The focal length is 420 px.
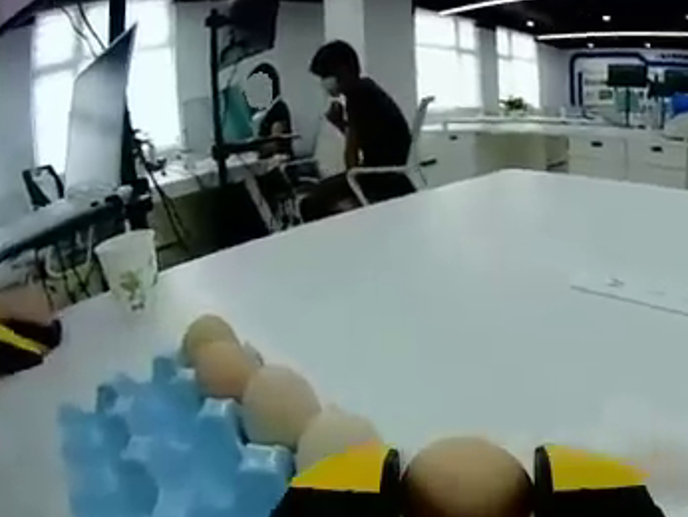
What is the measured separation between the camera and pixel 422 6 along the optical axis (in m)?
5.22

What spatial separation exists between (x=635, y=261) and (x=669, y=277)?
53mm

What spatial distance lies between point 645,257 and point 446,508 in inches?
16.85

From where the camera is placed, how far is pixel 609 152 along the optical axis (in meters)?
2.11

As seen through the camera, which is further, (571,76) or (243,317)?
(571,76)

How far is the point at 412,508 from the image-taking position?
0.09 m

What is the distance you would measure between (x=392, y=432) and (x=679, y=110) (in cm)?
341.8

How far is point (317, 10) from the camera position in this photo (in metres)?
4.78

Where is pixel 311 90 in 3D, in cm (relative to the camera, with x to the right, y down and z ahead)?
(-49.7, -205.7, 495.8)

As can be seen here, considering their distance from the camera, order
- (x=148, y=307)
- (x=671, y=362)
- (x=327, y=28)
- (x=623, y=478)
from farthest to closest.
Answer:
(x=327, y=28), (x=148, y=307), (x=671, y=362), (x=623, y=478)

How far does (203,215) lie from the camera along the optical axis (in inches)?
82.17

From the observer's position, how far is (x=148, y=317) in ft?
1.36

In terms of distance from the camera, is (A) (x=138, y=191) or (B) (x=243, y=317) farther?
(A) (x=138, y=191)

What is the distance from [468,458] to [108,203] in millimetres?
561

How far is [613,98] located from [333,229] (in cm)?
575.5

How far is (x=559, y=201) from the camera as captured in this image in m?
0.65

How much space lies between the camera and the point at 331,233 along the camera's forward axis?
2.057 ft

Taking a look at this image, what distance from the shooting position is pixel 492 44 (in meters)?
5.38

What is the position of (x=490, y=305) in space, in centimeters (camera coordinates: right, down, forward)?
(12.4, 4.1, 34.3)

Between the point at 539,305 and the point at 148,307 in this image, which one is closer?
the point at 539,305

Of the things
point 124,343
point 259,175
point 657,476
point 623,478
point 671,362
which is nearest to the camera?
point 623,478

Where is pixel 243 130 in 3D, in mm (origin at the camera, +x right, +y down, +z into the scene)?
(-455, -536, 1725)

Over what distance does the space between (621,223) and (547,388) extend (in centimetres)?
40.0
